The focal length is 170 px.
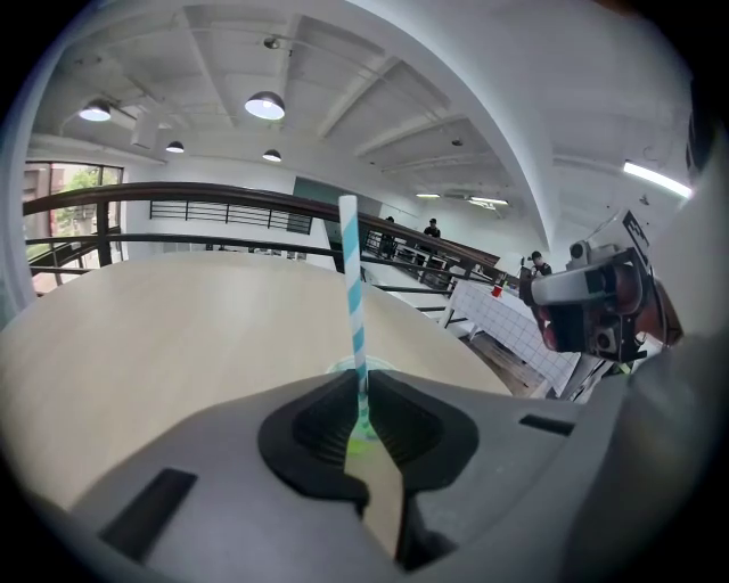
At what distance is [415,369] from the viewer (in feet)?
0.835

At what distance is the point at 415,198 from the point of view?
681.1 centimetres

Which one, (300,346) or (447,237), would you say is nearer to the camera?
(300,346)

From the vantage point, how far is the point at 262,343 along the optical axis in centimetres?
22.6

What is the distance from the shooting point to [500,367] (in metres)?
1.661

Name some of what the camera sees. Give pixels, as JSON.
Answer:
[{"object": "blue-and-white striped paper straw", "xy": [351, 284]}]

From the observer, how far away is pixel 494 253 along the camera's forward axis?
4.874m

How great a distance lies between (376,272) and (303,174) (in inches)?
170.03

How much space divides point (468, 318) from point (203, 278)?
1.477m

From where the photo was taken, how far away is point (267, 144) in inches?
159.62

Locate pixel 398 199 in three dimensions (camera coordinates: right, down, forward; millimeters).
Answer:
(1471, -3793, 6720)

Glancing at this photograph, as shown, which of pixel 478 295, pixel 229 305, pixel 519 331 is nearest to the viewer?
pixel 229 305

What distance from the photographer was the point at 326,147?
4.894 meters

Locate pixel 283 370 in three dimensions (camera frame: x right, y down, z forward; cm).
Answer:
(-10.2, 10.4, 19.5)

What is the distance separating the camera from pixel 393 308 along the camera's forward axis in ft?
1.493

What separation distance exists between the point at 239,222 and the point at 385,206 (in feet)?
18.007

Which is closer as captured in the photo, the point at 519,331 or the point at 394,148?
the point at 519,331

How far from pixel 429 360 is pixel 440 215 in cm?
748.3
